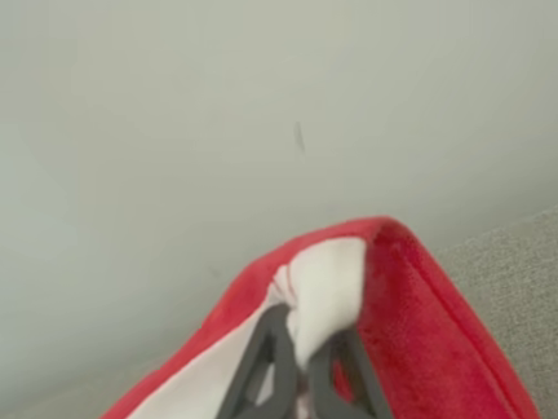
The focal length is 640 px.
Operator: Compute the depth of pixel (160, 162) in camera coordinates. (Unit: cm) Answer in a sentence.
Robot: The depth of pixel (160, 162) is 37.6 cm.
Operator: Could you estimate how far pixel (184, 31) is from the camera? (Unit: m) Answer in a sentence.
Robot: The depth of pixel (184, 31) is 0.321 m.
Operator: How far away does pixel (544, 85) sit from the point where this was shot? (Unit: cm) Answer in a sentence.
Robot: From the lens, pixel (544, 85) is about 31.6 cm away.
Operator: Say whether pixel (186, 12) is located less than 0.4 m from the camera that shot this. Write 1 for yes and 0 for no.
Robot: 1
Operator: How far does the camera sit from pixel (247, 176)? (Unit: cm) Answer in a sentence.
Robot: Relative to the camera, pixel (247, 176) sits at a depth of 37.6 cm.
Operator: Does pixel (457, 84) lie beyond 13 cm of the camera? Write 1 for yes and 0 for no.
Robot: 1
